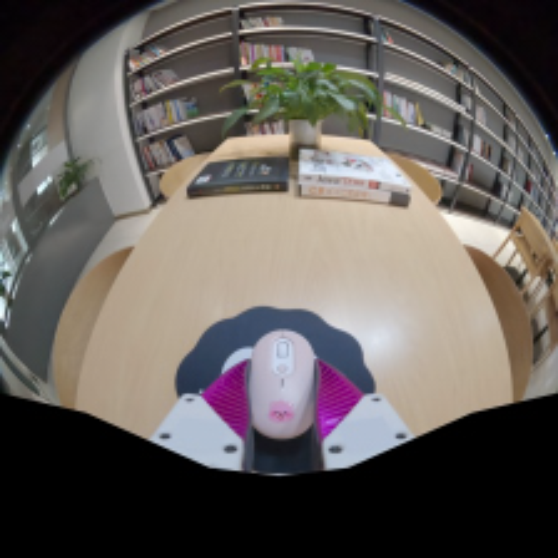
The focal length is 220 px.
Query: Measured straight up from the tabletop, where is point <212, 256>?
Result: Approximately 0.0 cm.
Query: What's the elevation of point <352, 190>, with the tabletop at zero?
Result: Approximately 2.2 cm.
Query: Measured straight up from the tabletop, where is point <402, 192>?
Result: Approximately 3.3 cm.
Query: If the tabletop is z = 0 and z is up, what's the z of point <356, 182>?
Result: Approximately 4.2 cm.
